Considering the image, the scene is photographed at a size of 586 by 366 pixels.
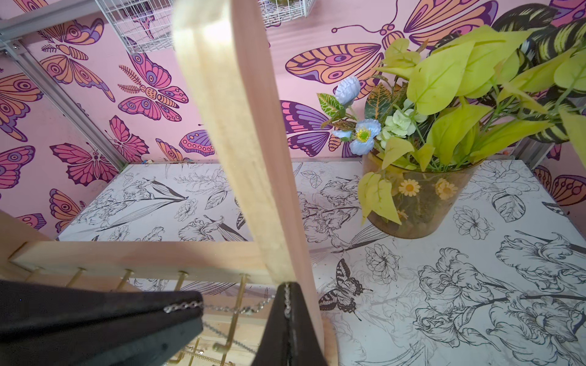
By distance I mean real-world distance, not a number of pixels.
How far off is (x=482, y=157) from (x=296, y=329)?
1.019ft

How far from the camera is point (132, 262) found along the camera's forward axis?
128mm

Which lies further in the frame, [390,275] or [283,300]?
[390,275]

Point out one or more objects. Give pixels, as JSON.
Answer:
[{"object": "silver necklace", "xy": [248, 310]}]

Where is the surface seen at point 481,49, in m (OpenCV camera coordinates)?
(0.196, -0.122, 0.208)

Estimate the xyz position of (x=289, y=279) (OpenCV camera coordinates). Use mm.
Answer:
(1, 41, 91)

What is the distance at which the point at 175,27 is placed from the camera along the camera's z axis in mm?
38

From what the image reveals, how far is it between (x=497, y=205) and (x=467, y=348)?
253mm

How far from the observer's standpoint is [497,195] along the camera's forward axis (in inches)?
15.51

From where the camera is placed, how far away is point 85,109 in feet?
2.137

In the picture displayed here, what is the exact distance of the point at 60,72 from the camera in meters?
0.573

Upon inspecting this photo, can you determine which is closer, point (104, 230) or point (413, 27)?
point (413, 27)

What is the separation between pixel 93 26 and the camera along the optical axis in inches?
18.49

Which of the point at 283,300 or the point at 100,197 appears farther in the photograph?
the point at 100,197

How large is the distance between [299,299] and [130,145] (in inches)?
34.01

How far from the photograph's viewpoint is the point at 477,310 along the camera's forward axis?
11.34 inches

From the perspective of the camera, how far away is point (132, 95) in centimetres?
57.8

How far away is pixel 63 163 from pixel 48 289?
0.839 metres
